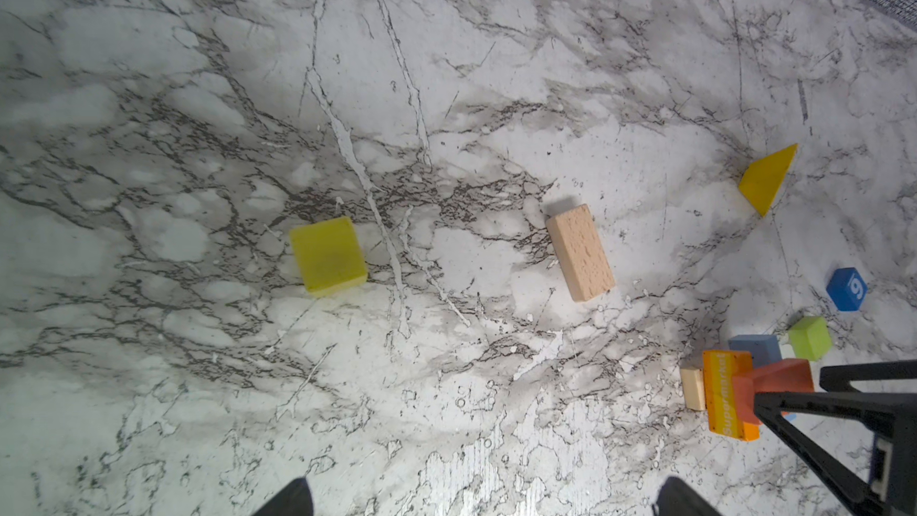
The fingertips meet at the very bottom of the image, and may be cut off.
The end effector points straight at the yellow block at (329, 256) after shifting seventy-four millimetres to the left and twenty-seven millimetres up.
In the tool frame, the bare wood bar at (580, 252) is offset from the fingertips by seventy-one millimetres to the right, five millimetres up and one hundred sixty-nine millimetres forward.
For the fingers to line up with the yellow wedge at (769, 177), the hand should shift two hundred forty-nine millimetres to the right.
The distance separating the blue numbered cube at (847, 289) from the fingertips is four hundred forty-seven millimetres.
